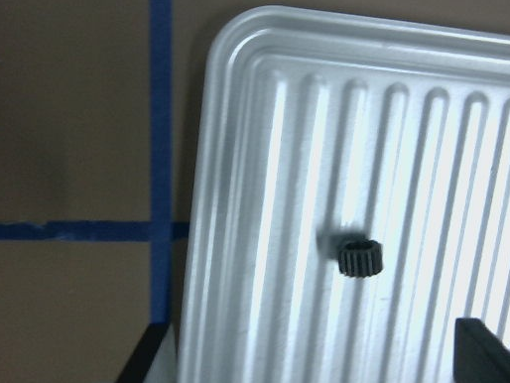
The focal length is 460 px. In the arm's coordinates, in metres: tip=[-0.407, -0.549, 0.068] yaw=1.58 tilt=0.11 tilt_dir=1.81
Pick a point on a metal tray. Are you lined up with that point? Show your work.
Metal tray: at (432, 142)
Going straight down, the gripper lands at: (285, 266)
Gap right in the picture ≈ 0.075 m
Gap up in the picture ≈ 0.061 m
Picture right, in the arm's axes = (cos(yaw), sin(yaw)) = (cos(1.58), sin(1.58)) = (-0.009, 1.000)
Picture up, in the arm's axes = (-sin(yaw), cos(yaw)) = (-1.000, -0.009)
Move = gap right × picture right + gap up × picture up = 0.075 × (-0.009, 1.000) + 0.061 × (-1.000, -0.009) = (-0.062, 0.074) m
New position = tip + move = (-0.407, -0.549) + (-0.062, 0.074) = (-0.469, -0.475) m
Length of the move = √((-0.062)² + 0.074²) = 0.097 m
Lined up (within 0.02 m)? 0.097 ≥ 0.02, so no
